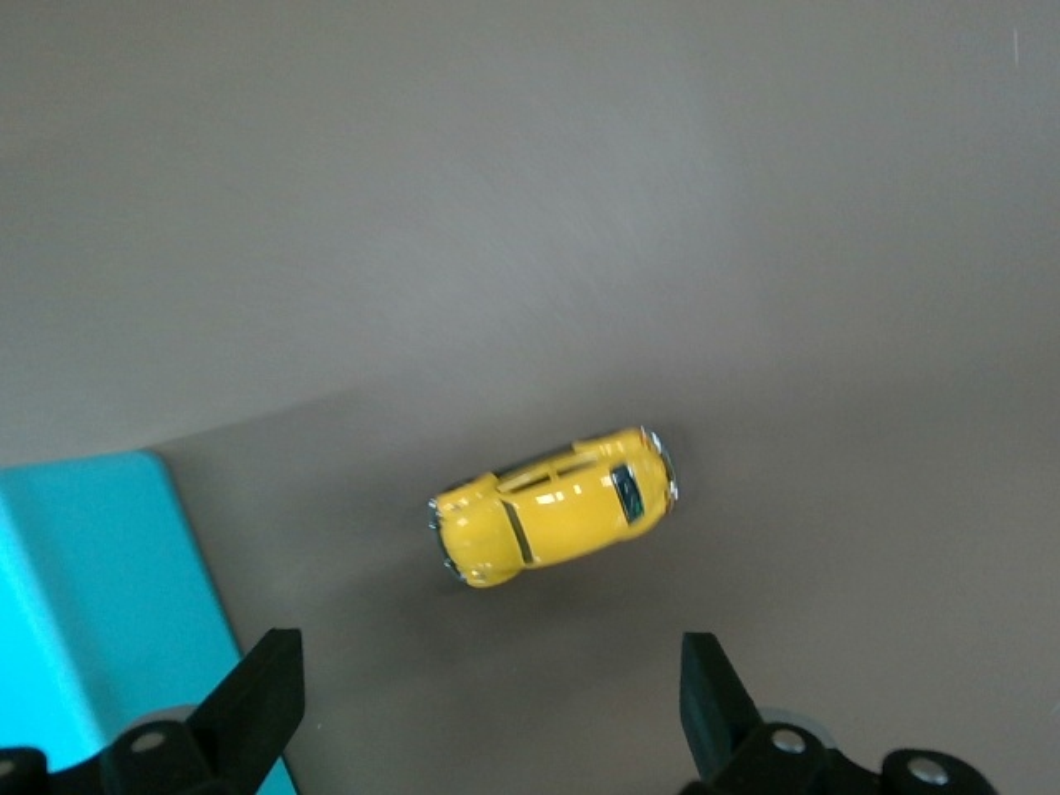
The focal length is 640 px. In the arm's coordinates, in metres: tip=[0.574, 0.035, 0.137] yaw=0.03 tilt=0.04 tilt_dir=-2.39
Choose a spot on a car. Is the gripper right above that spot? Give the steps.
Car: pixel (552, 507)
Going straight down, the gripper lands at: (517, 526)
Offset right in the picture ≈ 0.015 m
Offset up in the picture ≈ 0.008 m
Picture right, in the arm's axes = (cos(yaw), sin(yaw)) = (cos(0.03), sin(0.03)) = (1.000, 0.030)
Picture up, in the arm's axes = (-sin(yaw), cos(yaw)) = (-0.030, 1.000)
Move = offset right * picture right + offset up * picture up = 0.015 * (1.000, 0.030) + 0.008 * (-0.030, 1.000) = (0.015, 0.008) m
Target = tip + move = (0.574, 0.035) + (0.015, 0.008) = (0.589, 0.043) m
Distance to move = sqrt(0.015^2 + 0.008^2) = 0.017 m
Lined up (within 0.02 m)? 0.017 < 0.02, so yes
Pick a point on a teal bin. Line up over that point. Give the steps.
Teal bin: pixel (93, 595)
Going straight down, the gripper lands at: (517, 526)
Offset right in the picture ≈ -0.152 m
Offset up in the picture ≈ -0.012 m
Picture right, in the arm's axes = (cos(yaw), sin(yaw)) = (cos(0.03), sin(0.03)) = (1.000, 0.030)
Picture up, in the arm's axes = (-sin(yaw), cos(yaw)) = (-0.030, 1.000)
Move = offset right * picture right + offset up * picture up = -0.152 * (1.000, 0.030) + (-0.012) * (-0.030, 1.000) = (-0.152, -0.017) m
Target = tip + move = (0.574, 0.035) + (-0.152, -0.017) = (0.422, 0.018) m
Distance to move = sqrt((-0.152)^2 + (-0.017)^2) = 0.153 m
Already lined up (within 0.02 m)? 0.153 >= 0.02, so no
